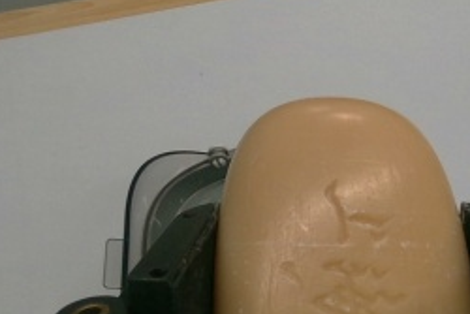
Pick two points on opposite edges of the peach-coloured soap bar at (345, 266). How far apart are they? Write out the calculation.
True span ≈ 5.1 cm
Edges: (217, 266), (467, 266)
Apparent span = 467 − 217 = 250 px
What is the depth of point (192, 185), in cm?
20.1
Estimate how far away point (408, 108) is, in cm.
28.6
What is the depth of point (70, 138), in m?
0.26
